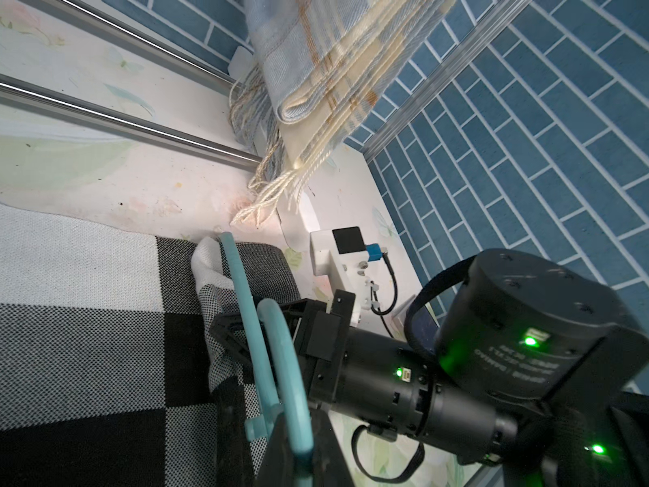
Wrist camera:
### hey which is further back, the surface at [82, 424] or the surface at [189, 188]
My answer is the surface at [189, 188].

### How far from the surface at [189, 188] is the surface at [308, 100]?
~17.0 centimeters

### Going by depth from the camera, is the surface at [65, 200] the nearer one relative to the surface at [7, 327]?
no

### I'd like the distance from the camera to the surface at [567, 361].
The depth is 12.0 centimeters.

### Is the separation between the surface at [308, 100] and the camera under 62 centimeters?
yes

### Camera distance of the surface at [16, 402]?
About 14.0 centimeters from the camera.

